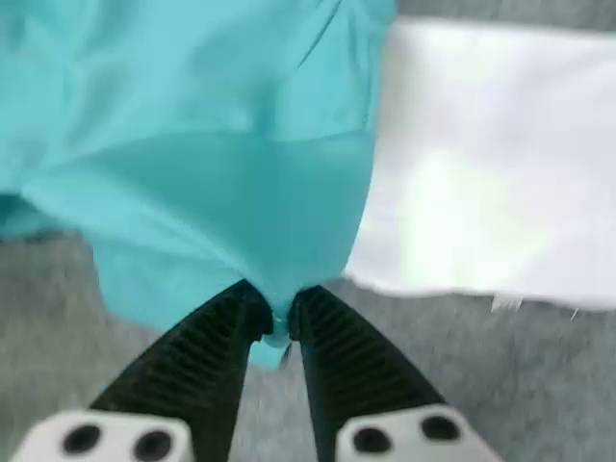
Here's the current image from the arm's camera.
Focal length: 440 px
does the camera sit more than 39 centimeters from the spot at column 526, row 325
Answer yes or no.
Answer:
no
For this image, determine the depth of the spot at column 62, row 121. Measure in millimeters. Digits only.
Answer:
223
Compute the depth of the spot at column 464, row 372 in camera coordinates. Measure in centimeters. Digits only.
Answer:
26.9
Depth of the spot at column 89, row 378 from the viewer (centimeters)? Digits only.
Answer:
26.9
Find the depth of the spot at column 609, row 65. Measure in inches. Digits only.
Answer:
8.2
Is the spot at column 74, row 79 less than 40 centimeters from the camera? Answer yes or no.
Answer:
yes
